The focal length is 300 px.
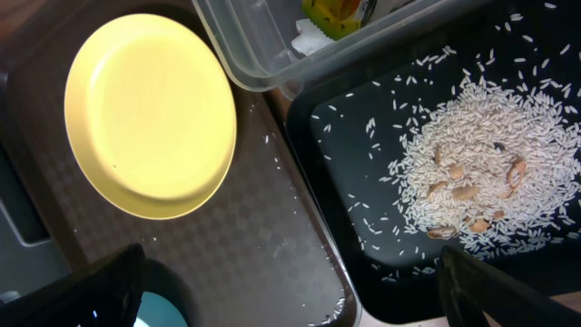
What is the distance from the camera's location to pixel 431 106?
0.22 metres

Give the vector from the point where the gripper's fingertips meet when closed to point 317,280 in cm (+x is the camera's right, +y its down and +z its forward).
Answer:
(2.7, 7.3, 17.5)

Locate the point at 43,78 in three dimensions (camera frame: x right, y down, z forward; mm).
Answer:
(-264, -90, 314)

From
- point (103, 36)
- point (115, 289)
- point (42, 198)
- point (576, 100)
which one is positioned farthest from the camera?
point (42, 198)

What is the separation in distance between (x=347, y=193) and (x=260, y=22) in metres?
0.16

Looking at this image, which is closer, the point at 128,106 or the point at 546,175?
the point at 546,175

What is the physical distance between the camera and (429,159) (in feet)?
0.74

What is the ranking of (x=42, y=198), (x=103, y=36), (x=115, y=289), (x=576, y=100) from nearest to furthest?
(x=115, y=289), (x=576, y=100), (x=103, y=36), (x=42, y=198)

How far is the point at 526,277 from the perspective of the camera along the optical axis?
22.0 centimetres

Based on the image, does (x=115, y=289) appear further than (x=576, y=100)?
No

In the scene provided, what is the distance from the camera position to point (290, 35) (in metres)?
0.24

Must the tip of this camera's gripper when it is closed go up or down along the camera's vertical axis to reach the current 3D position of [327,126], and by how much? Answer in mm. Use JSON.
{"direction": "up", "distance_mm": 64}

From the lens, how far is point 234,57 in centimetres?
15.5

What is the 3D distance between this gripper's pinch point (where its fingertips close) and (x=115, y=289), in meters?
0.05

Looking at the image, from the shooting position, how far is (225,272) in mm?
295

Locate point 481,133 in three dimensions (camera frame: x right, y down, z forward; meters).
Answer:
(0.142, -0.021, 0.214)

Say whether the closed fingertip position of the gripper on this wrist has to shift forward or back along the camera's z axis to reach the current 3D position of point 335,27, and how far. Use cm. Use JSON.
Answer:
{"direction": "forward", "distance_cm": 9.9}

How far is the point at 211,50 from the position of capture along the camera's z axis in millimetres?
255

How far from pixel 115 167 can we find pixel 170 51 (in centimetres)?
13.5

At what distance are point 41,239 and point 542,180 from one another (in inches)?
19.31

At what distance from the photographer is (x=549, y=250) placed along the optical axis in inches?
8.53

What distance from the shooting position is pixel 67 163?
12.78 inches

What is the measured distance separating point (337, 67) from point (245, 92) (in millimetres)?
82

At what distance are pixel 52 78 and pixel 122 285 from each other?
331 millimetres

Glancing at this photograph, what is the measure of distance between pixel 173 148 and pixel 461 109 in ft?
0.82

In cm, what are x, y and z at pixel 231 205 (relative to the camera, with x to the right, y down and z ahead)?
(-5.3, 4.1, 28.0)
